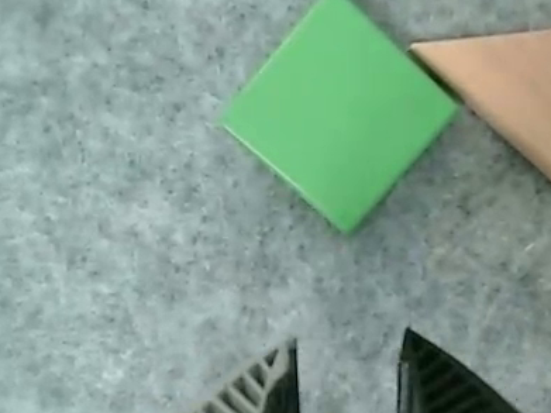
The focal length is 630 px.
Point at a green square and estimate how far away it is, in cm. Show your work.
Position in the image: (338, 110)
Edges: (275, 53), (405, 170)
Apparent size = √((405 − 275)² + (170 − 53)²) = 175 px
True size ≈ 3.4 cm
Depth = focal length × true size ÷ apparent size = 630 × 3.4 ÷ 175 = 12.2 cm
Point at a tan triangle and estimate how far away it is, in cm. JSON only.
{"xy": [517, 79], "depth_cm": 13.0}
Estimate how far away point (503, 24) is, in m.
0.14
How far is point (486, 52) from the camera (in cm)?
12.9
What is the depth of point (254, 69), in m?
0.13
